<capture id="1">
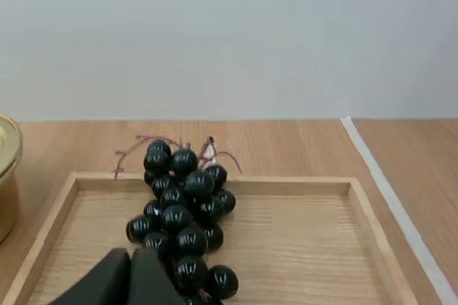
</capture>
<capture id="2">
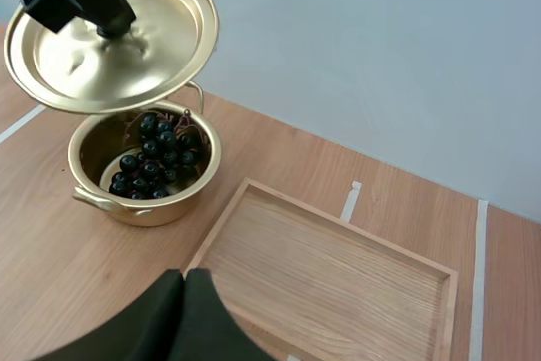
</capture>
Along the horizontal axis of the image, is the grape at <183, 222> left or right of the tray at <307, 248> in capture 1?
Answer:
left
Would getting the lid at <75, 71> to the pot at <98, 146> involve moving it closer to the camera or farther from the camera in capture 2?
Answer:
farther
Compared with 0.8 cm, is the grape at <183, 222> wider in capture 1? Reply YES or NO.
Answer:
YES
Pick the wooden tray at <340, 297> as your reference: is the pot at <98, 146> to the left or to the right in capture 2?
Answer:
left
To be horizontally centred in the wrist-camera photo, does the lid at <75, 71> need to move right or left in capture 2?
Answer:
right
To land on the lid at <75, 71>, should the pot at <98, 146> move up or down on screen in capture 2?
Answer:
up
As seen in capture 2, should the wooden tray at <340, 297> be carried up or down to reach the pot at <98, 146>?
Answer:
up
